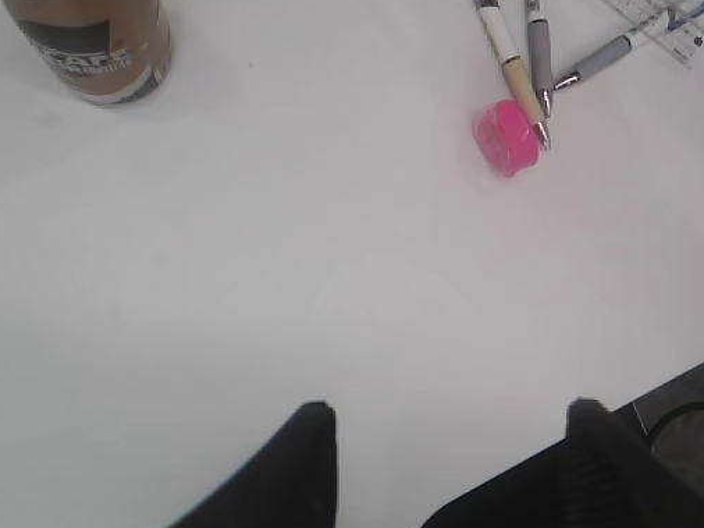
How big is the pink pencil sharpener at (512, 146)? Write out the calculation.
Actual size ~ 3.8 cm
Edges: (489, 107), (525, 168)
Apparent size = sqrt((525 - 489)**2 + (168 - 107)**2) = 71 px
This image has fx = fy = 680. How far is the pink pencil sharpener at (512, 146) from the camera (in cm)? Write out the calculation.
Depth = focal length * actual size / apparent size = 680 * 3.8 / 71 = 36.4 cm
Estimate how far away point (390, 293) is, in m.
0.371
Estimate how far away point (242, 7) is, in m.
0.364
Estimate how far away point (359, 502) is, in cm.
35.9
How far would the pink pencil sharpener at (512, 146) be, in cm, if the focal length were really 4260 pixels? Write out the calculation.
Depth = focal length * actual size / apparent size = 4260 * 3.8 / 71 = 228.0 cm
